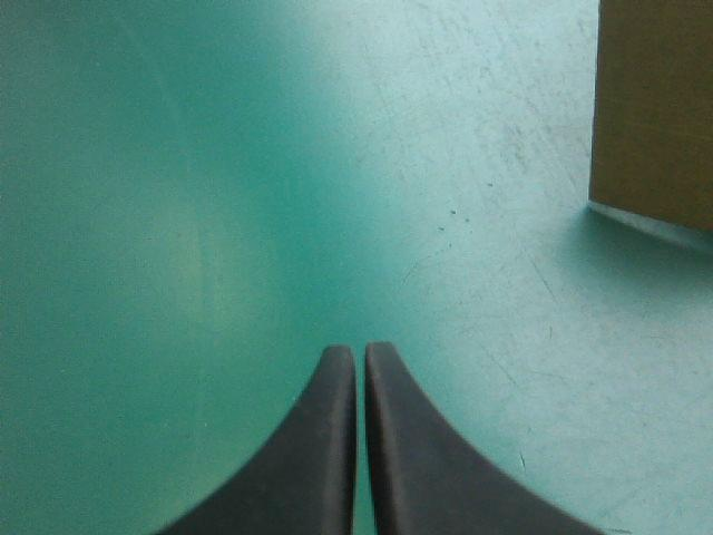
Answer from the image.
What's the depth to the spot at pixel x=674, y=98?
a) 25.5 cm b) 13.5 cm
a

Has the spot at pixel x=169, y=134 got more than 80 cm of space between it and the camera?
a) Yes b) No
b

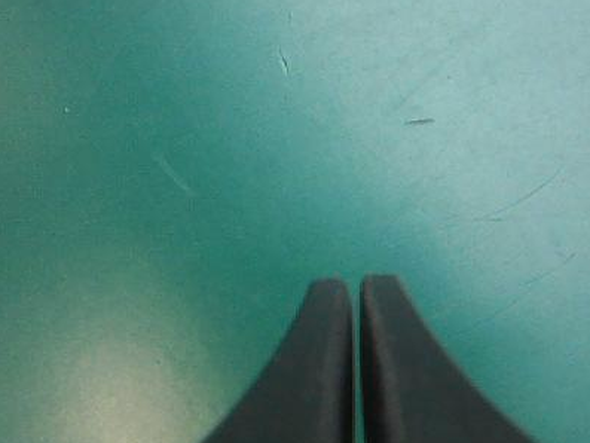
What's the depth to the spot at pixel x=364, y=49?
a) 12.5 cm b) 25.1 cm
b

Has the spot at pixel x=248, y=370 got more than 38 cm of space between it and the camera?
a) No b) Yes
a

